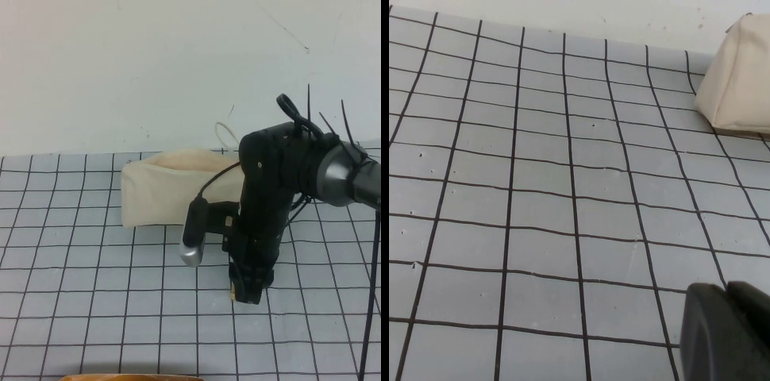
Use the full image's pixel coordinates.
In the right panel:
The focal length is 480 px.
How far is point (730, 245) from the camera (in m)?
0.44
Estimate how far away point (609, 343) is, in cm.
33.8
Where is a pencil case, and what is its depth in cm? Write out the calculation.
Location: (756, 79)
Opposite edges: (743, 16), (743, 131)
Apparent span = 131 - 16 = 115 px
Physical span ≈ 12.6 cm
Distance from the camera = focal length × physical span / apparent span = 480 × 12.6 / 115 = 52.6 cm
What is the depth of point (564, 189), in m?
0.45
